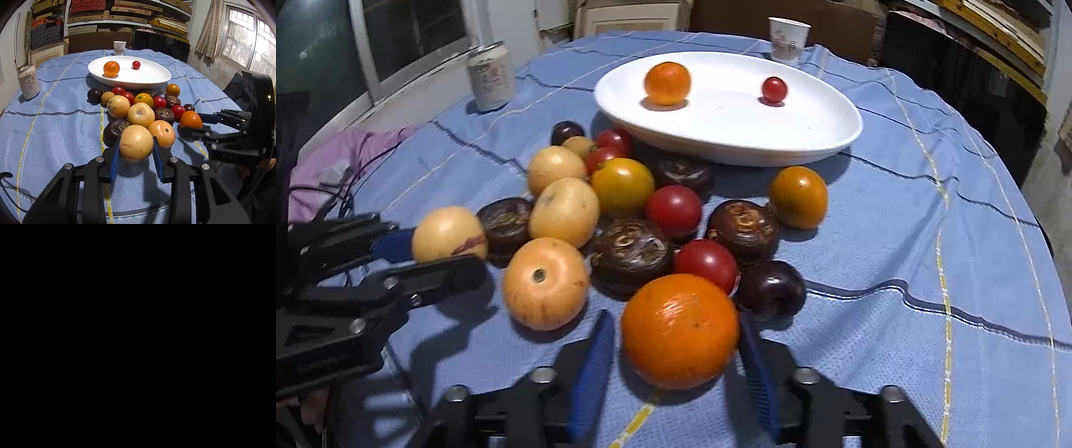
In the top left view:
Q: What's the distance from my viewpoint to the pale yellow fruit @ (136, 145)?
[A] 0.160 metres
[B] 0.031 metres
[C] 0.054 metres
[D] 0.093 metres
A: D
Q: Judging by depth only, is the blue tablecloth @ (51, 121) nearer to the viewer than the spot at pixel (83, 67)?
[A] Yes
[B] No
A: A
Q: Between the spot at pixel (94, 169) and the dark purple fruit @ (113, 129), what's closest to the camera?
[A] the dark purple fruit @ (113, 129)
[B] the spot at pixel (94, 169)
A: B
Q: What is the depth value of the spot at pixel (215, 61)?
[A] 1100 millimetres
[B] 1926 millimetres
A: A
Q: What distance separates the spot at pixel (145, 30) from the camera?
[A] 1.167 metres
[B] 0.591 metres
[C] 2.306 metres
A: A
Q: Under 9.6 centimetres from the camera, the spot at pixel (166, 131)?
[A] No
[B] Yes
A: A
